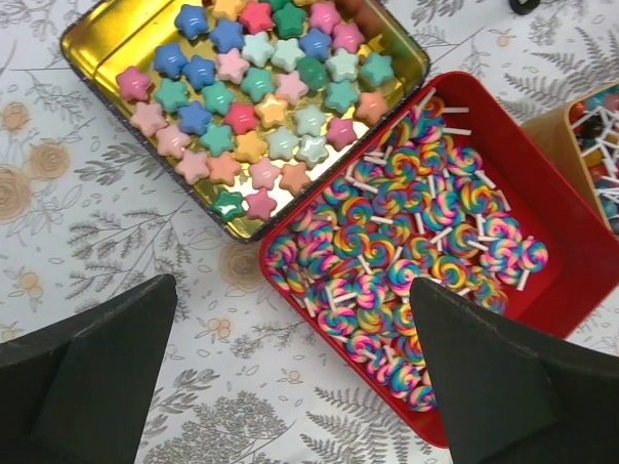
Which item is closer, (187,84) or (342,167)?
(342,167)

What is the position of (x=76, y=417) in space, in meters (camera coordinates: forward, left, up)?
(0.082, 0.049, -0.039)

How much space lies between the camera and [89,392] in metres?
0.088

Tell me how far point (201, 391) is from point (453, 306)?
23.8 cm

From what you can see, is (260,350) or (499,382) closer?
(499,382)

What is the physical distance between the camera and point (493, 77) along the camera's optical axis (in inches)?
12.59

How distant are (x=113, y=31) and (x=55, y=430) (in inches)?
10.52

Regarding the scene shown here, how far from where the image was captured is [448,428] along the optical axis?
11.6 cm

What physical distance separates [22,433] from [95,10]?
25.3 cm

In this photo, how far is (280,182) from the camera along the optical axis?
28.3 cm

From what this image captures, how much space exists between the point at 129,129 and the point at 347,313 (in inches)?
7.38

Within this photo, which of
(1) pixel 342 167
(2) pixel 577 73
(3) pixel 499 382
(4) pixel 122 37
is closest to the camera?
(3) pixel 499 382

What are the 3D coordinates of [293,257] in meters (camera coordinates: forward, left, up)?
(0.285, 0.011, -0.018)

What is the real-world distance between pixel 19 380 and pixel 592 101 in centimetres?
38.2

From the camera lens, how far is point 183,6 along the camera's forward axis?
0.278m

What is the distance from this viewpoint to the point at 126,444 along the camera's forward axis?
107 mm

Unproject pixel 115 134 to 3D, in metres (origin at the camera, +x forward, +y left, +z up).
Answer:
(0.287, 0.141, 0.071)

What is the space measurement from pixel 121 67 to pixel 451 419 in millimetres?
291

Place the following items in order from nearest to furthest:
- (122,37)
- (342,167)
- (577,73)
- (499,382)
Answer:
(499,382) → (342,167) → (122,37) → (577,73)

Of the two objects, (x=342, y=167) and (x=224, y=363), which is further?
(x=224, y=363)

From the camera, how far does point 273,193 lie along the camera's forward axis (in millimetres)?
286

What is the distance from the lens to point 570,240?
11.80 inches

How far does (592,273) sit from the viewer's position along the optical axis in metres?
0.287
